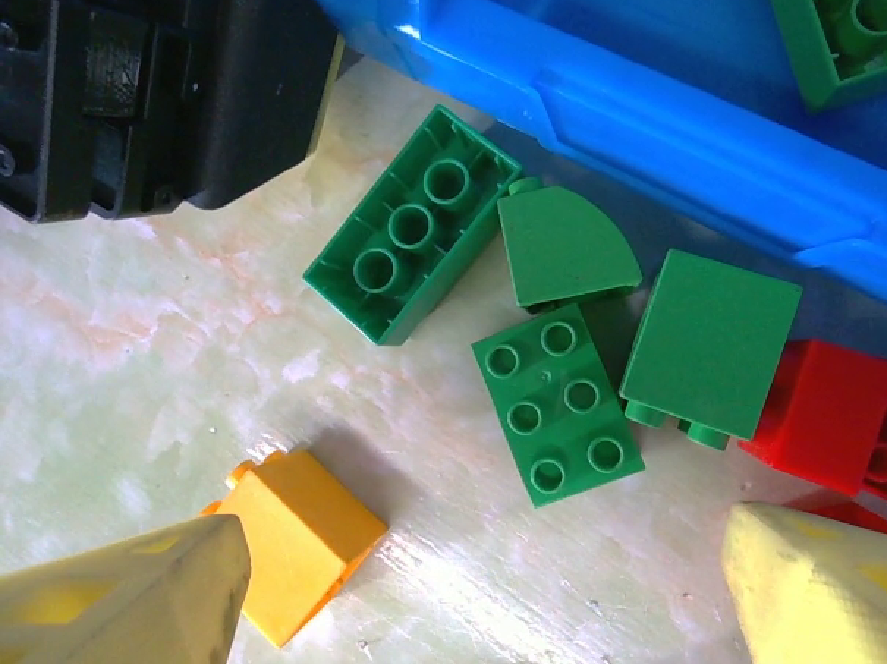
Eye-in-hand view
For the shallow translucent blue plastic tray at pixel [660, 137] to come early in a sideways sweep across the picture, which side should the sweep start on, left or right?
right
In a left-right flipped copy of this image, is the red plastic brick at pixel [836, 414] to the left or right of the gripper?
left
If the image is covered over from the top downward, is the red plastic brick at pixel [836, 414] hidden before the yellow plastic brick at pixel [301, 541]?
yes
Sliding a ruler held flat across the picture from its bottom edge upward, which of the yellow plastic brick at pixel [301, 541] or the red plastic brick at pixel [836, 414] does the ruler reach first?
the yellow plastic brick
If a divider were set up midway between the yellow plastic brick at pixel [301, 541] and the red plastic brick at pixel [836, 414], which compartment would the red plastic brick at pixel [836, 414] end up in, from the camera's view: right or left?
right
